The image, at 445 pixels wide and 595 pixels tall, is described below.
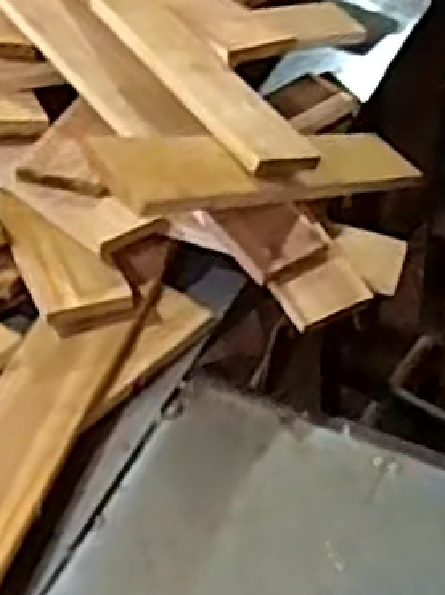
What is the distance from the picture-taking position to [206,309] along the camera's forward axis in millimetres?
1013

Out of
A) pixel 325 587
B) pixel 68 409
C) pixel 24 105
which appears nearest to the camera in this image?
pixel 325 587

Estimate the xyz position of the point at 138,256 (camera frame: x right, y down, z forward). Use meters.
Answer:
(-0.079, -0.040, 1.026)

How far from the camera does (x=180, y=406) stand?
0.941m

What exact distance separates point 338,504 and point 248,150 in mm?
315

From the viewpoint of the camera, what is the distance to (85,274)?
3.197ft

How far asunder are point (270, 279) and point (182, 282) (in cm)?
11.9

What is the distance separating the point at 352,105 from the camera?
1223mm

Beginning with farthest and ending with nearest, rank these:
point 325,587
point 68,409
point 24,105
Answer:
point 24,105, point 68,409, point 325,587

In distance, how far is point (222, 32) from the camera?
1.112m

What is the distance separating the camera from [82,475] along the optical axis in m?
0.903

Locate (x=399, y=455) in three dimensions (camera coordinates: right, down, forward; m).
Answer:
(0.146, 0.130, 0.896)

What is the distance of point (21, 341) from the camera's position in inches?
37.38

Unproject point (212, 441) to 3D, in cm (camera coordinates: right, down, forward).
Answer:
(-0.7, 11.8, 90.8)

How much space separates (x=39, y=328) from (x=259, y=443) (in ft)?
0.712

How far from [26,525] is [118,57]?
1.558ft

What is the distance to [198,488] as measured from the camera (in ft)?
2.883

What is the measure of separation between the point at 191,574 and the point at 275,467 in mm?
112

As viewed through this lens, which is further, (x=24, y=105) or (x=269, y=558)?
(x=24, y=105)

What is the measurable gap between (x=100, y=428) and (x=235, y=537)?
16.3 centimetres

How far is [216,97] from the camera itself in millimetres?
999

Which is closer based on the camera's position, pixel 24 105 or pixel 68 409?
pixel 68 409

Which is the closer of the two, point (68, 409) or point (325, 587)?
point (325, 587)
